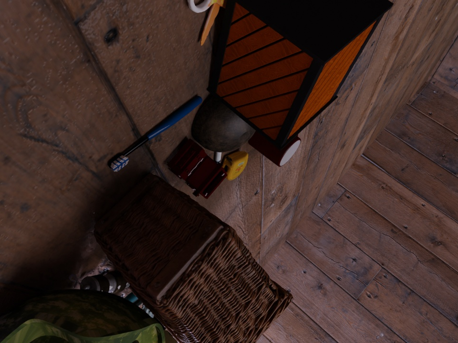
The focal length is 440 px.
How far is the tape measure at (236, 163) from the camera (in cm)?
90.0
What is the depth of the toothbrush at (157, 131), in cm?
58.9
